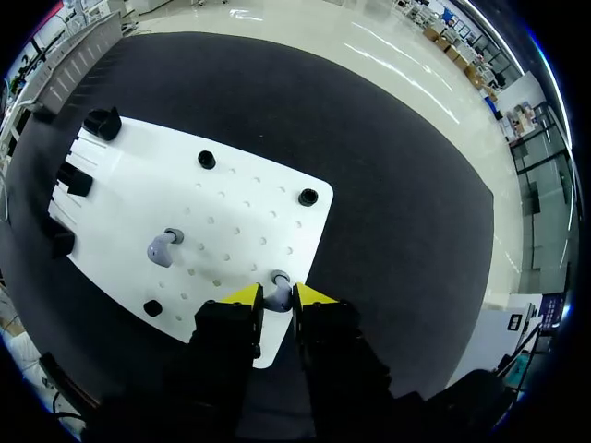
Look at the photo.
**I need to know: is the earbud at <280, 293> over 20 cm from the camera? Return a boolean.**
False

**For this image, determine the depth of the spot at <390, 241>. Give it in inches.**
It's 6.2 in away.

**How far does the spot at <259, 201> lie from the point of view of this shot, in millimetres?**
That's 142 mm.

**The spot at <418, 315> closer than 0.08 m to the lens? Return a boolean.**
False

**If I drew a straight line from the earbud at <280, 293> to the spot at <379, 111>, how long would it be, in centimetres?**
~21.7 cm

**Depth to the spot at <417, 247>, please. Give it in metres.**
0.163 m or so.

